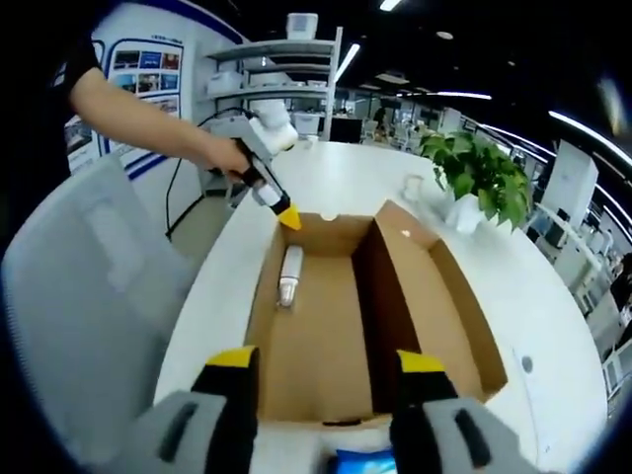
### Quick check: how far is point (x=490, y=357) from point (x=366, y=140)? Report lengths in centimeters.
About 498.5 centimeters, straight-line.

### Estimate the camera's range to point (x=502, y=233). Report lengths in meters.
The camera is 0.588 meters from point (x=502, y=233).

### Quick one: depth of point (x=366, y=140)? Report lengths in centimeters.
Estimated at 426.3 centimeters.

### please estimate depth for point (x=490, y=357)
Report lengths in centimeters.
19.1 centimeters.

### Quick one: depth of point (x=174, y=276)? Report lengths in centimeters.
I'd estimate 27.8 centimeters.

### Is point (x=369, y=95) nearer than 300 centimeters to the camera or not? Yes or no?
no

